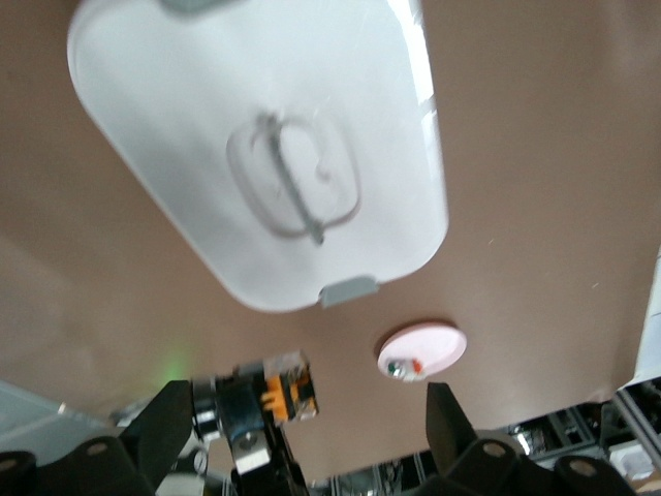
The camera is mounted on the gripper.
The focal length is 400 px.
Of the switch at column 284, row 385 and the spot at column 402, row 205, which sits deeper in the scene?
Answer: spot at column 402, row 205
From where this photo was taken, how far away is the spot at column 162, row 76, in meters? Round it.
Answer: 0.26
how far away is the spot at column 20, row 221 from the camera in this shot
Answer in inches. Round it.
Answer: 20
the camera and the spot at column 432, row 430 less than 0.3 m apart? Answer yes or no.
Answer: Yes.
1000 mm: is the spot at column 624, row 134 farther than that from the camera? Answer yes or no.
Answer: No.
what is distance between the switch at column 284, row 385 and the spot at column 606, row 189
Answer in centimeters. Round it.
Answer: 61
